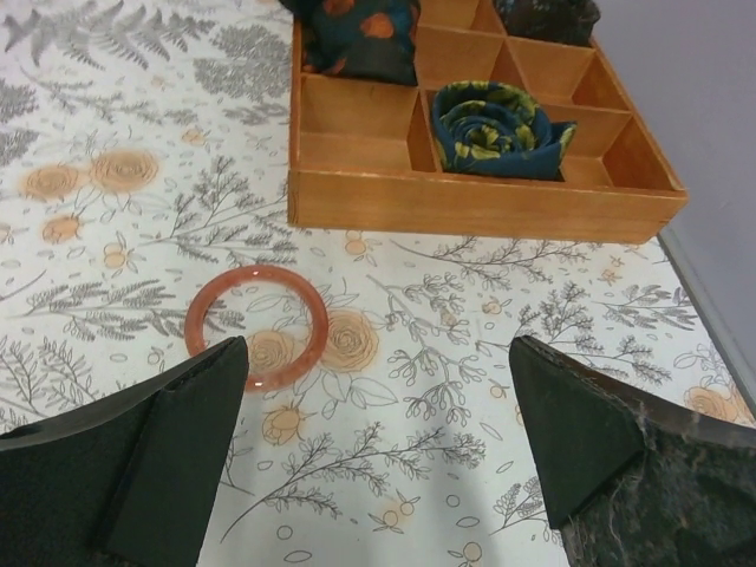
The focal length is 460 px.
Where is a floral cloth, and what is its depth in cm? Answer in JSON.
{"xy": [491, 130], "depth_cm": 31.4}
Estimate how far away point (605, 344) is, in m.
0.29
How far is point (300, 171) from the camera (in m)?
0.26
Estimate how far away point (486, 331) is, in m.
0.28
